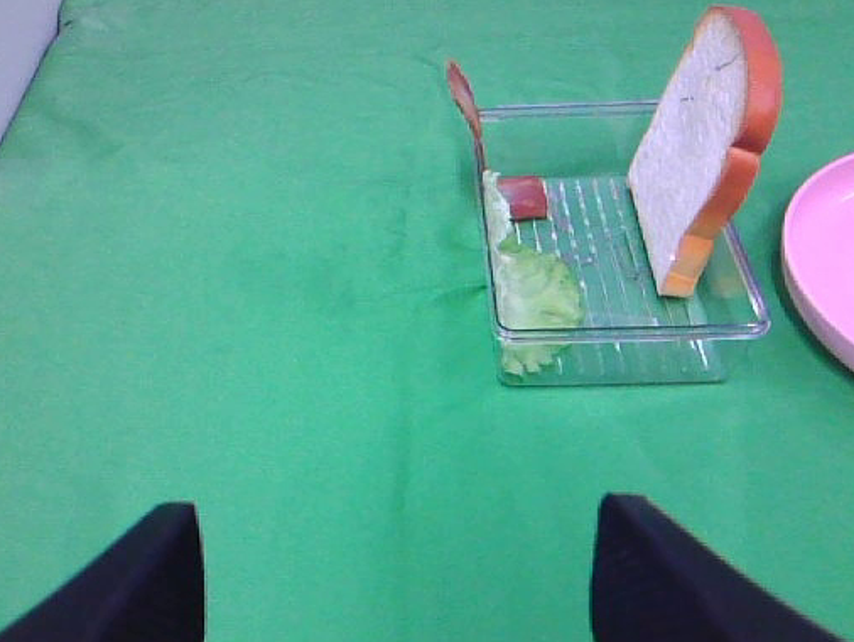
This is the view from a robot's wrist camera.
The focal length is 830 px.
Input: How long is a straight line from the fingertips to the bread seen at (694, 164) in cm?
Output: 38.1
